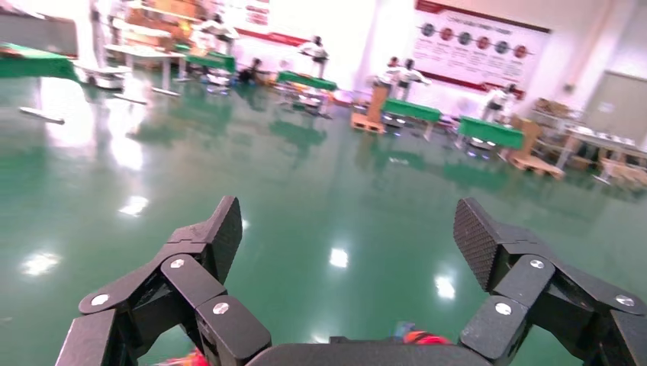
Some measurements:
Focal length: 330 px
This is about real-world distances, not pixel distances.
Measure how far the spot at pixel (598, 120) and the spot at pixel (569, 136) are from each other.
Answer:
1.09 metres.
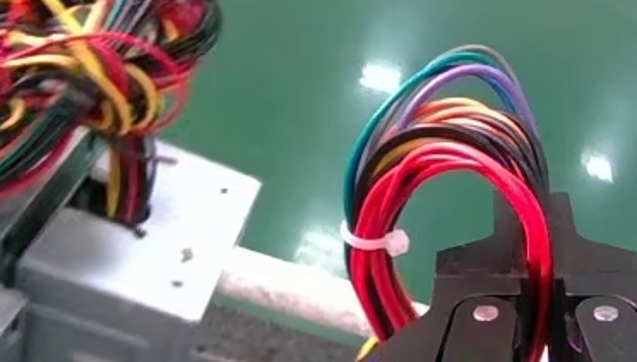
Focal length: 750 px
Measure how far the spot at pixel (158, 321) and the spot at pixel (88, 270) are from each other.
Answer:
0.03 metres.
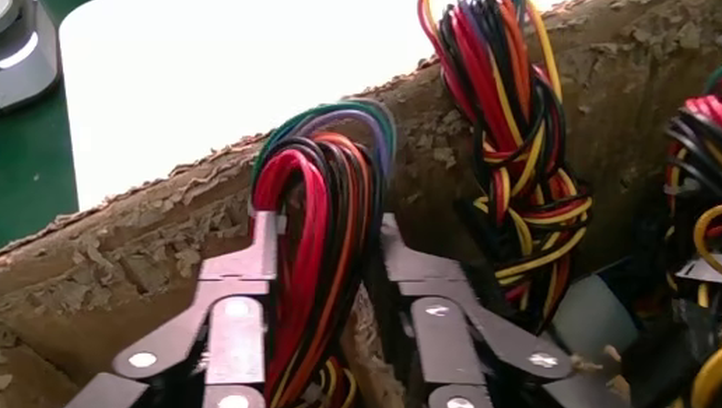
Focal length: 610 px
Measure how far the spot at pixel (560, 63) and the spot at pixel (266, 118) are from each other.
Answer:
0.46 metres.
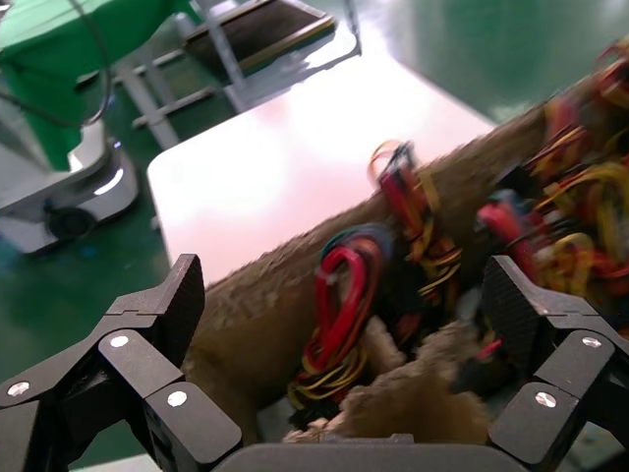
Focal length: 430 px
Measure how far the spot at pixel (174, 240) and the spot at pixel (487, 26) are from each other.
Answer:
2.26 metres.
